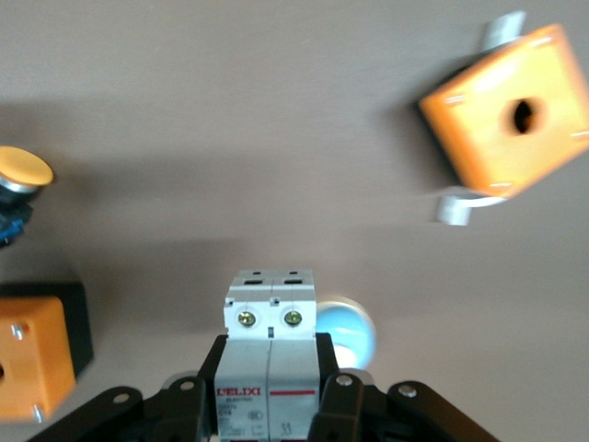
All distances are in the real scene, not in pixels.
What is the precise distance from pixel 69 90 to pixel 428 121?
27.0cm

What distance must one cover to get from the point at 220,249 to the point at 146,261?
0.062 metres

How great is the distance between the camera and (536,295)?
0.311 meters

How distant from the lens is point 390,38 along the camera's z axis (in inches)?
10.14

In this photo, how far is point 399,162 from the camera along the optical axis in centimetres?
27.9

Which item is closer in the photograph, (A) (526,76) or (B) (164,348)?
(A) (526,76)

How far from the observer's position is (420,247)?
0.298 metres

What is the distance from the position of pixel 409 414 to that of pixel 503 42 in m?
0.255

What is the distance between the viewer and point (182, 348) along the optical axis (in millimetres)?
314

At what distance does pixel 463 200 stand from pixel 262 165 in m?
0.155

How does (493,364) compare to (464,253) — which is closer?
(464,253)

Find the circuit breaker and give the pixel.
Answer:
[271, 340]

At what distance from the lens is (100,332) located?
0.307m

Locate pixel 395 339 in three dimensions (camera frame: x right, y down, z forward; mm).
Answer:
(88, 105, 318)

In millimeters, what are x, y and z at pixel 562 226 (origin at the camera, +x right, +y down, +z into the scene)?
(224, 3, 297)

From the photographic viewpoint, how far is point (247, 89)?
0.866 ft

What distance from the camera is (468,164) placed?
22.8 cm

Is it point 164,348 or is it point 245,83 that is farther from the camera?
point 164,348
